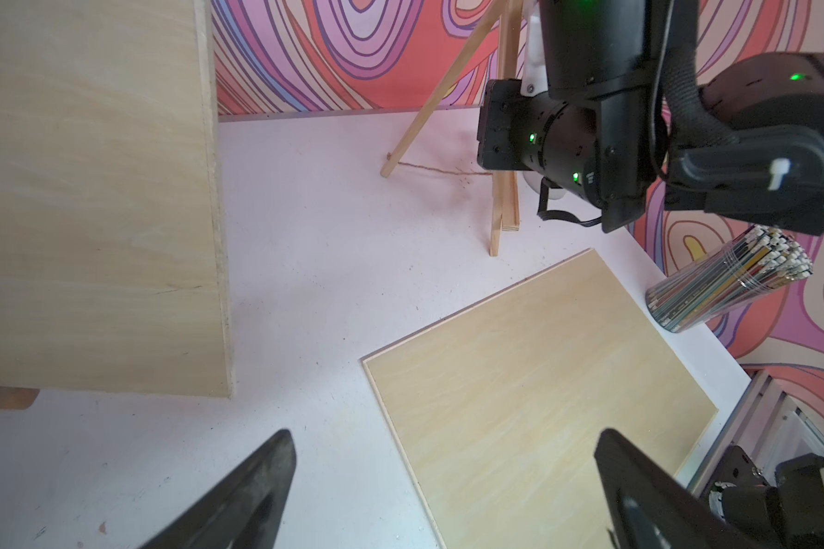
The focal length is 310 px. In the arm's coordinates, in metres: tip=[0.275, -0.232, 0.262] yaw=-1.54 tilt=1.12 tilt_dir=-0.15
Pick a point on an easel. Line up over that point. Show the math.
Easel: at (504, 214)
Spot straight below the gripper: (355, 488)
Gap right in the image ≈ 0.146 m
Gap up in the image ≈ 0.301 m
Image right, in the arm's axes = (cos(yaw), sin(yaw)) = (cos(-1.54), sin(-1.54)) = (0.031, -1.000)
Image up, in the arm's axes = (-sin(yaw), cos(yaw)) = (1.000, 0.031)
Move = gap right · image right + gap up · image up = 0.146 · (0.031, -1.000) + 0.301 · (1.000, 0.031) = (0.306, -0.137) m
Target = tip + move = (0.275, -0.232) + (0.306, -0.137) = (0.581, -0.369) m
Length of the move = √(0.306² + (-0.137)²) = 0.335 m
Lined up to begin with (within 0.02 m)? 0.335 ≥ 0.02, so no
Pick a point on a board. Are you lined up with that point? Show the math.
Board: at (501, 389)
Spot straight below the gripper: (355, 488)
Gap right in the image ≈ 0.156 m
Gap up in the image ≈ 0.096 m
Image right, in the arm's axes = (cos(yaw), sin(yaw)) = (cos(-1.54), sin(-1.54)) = (0.031, -1.000)
Image up, in the arm's axes = (-sin(yaw), cos(yaw)) = (1.000, 0.031)
Move = gap right · image right + gap up · image up = 0.156 · (0.031, -1.000) + 0.096 · (1.000, 0.031) = (0.101, -0.153) m
Target = tip + move = (0.275, -0.232) + (0.101, -0.153) = (0.376, -0.385) m
Length of the move = √(0.101² + (-0.153)²) = 0.183 m
Lined up (within 0.02 m)? 0.183 ≥ 0.02, so no
